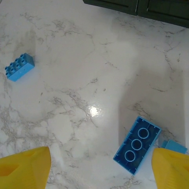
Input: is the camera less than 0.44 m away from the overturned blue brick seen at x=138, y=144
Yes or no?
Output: Yes.
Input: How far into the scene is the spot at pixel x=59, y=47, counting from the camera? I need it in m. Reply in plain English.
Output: Around 0.328 m.
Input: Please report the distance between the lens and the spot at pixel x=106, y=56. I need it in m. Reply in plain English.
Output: 0.269 m from the camera.
